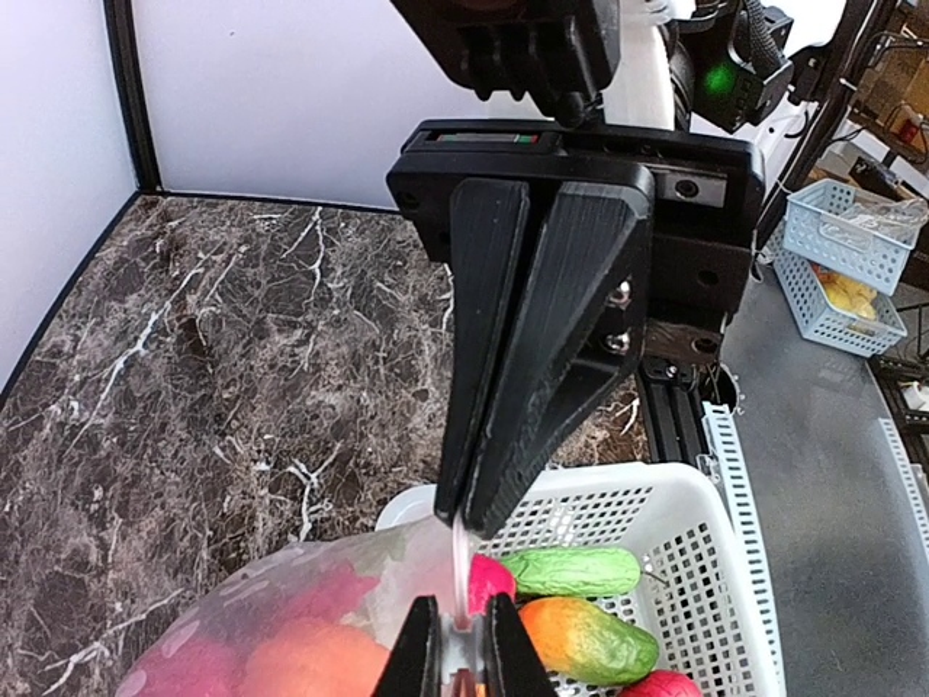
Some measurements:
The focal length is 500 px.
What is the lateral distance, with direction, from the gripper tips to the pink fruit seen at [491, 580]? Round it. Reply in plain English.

About 0.02 m to the right.

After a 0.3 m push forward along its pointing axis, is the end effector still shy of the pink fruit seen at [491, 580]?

nope

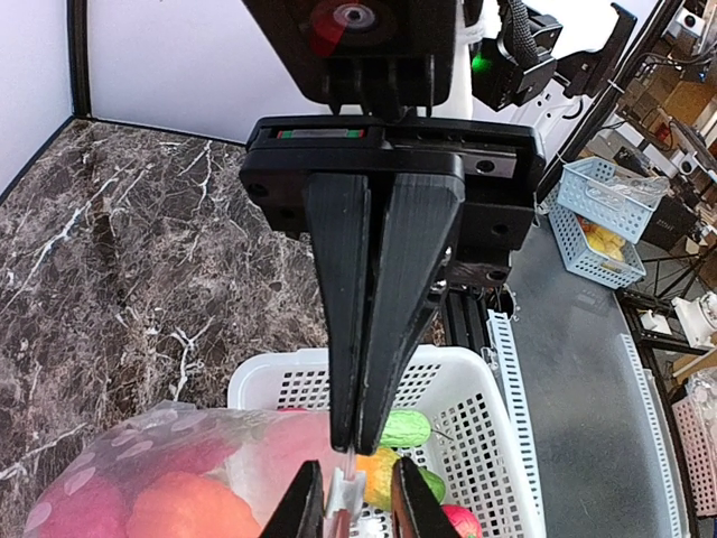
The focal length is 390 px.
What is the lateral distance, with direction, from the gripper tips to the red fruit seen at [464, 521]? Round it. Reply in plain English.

About 0.11 m to the right.

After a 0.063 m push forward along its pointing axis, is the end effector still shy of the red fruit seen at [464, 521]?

yep

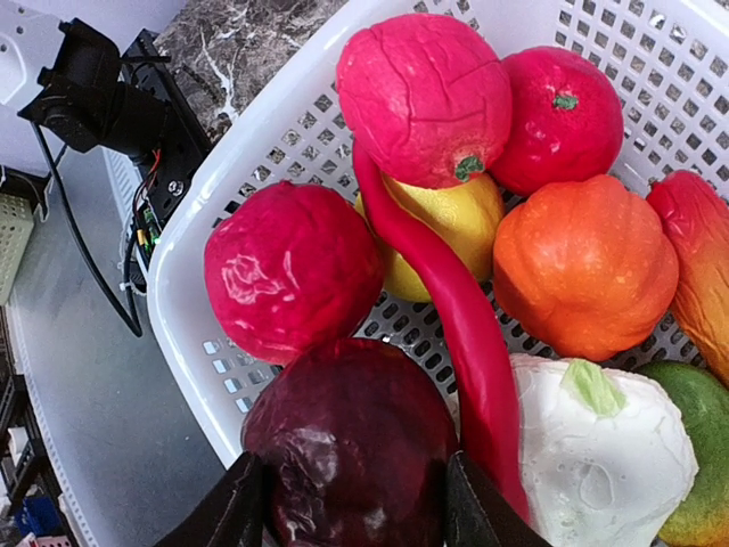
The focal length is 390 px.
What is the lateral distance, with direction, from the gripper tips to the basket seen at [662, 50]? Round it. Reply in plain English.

About 0.13 m to the right.

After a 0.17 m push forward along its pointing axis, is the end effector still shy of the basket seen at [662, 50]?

nope

